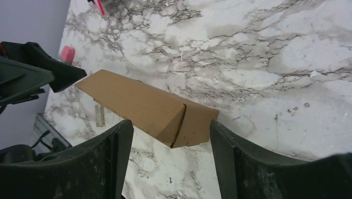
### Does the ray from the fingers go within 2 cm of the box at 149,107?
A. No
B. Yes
A

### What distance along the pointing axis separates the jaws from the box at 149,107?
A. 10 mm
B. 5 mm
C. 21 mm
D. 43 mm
D

